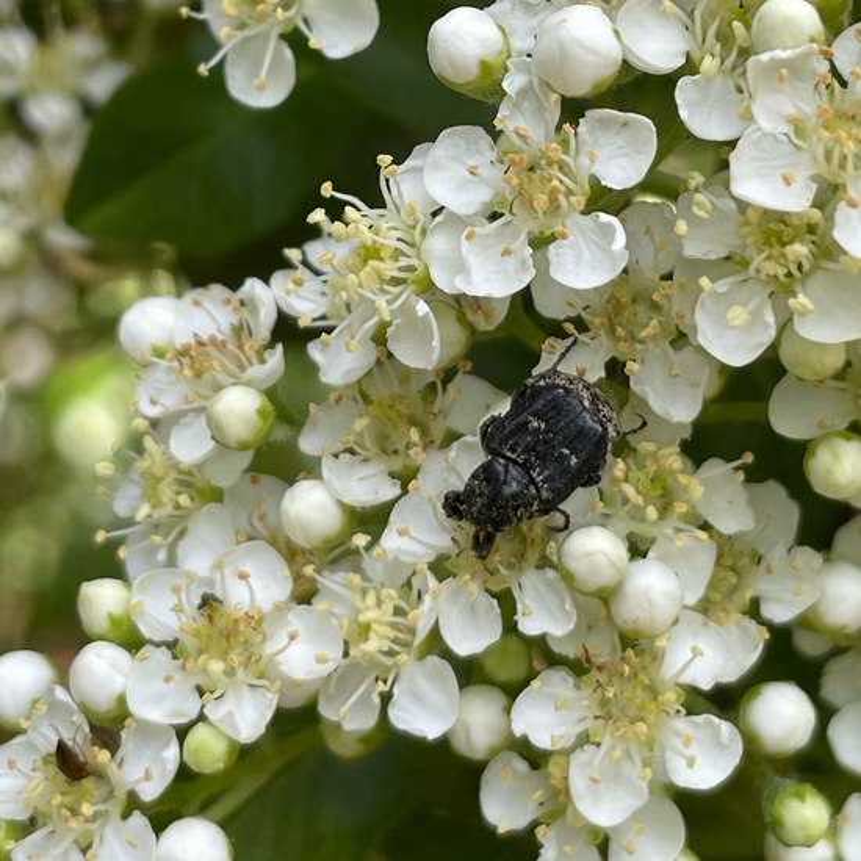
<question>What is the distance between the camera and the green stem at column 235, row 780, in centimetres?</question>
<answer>7.2 centimeters.</answer>
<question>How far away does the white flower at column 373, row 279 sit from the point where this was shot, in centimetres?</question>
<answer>6.9 centimeters.</answer>
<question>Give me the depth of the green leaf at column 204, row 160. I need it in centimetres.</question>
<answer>8.8 centimeters.</answer>
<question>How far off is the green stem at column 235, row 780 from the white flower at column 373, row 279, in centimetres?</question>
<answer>1.7 centimeters.</answer>
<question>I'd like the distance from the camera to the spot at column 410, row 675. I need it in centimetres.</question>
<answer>6.9 centimeters.</answer>
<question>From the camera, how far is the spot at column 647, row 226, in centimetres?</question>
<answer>6.8 centimeters.</answer>
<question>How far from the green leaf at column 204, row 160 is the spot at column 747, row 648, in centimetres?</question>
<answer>3.3 centimeters.</answer>
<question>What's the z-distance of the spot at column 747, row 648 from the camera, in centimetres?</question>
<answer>6.8 centimeters.</answer>
